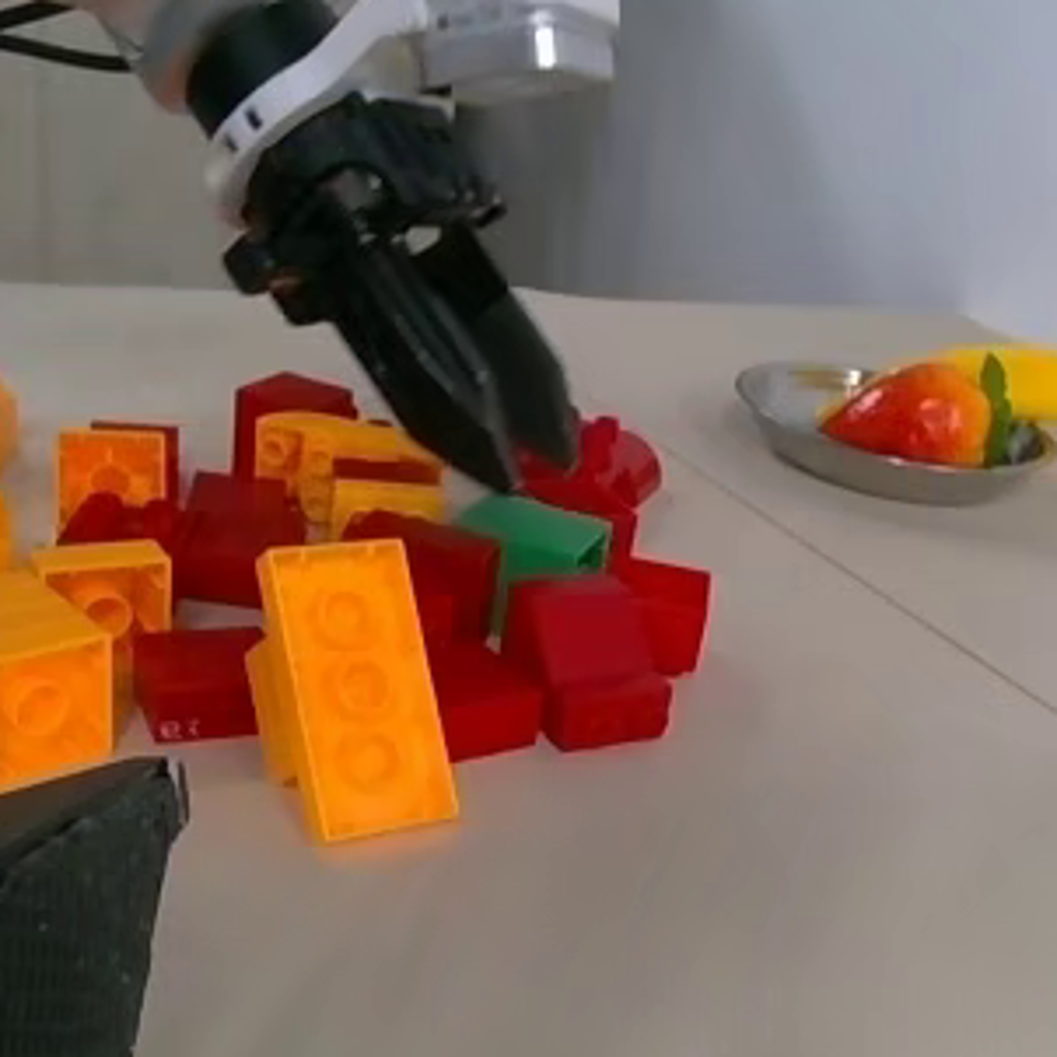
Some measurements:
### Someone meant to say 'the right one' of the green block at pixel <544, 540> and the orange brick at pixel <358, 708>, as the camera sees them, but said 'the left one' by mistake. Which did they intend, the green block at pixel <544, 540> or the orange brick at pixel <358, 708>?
the green block

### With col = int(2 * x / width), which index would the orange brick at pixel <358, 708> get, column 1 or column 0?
column 0

